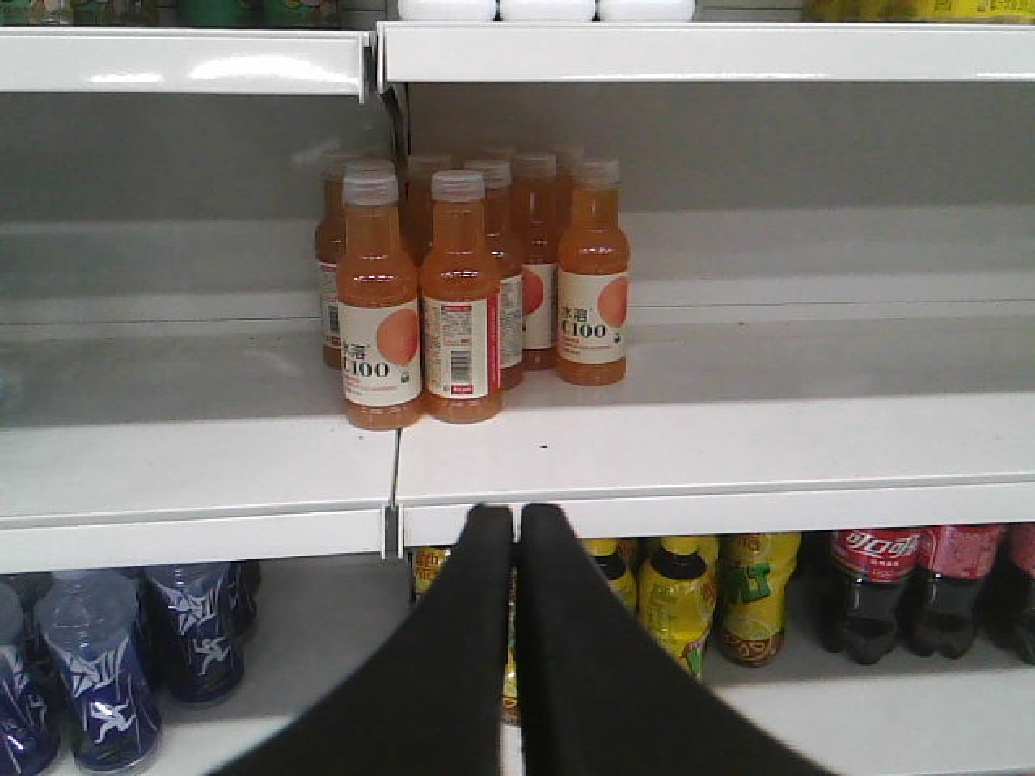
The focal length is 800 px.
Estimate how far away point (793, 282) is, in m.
0.882
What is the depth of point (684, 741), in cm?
6.3
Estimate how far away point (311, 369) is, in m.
0.757
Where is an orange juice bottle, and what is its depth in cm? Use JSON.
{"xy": [594, 246], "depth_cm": 68.8}
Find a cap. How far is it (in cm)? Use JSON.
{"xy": [455, 185], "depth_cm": 59.7}
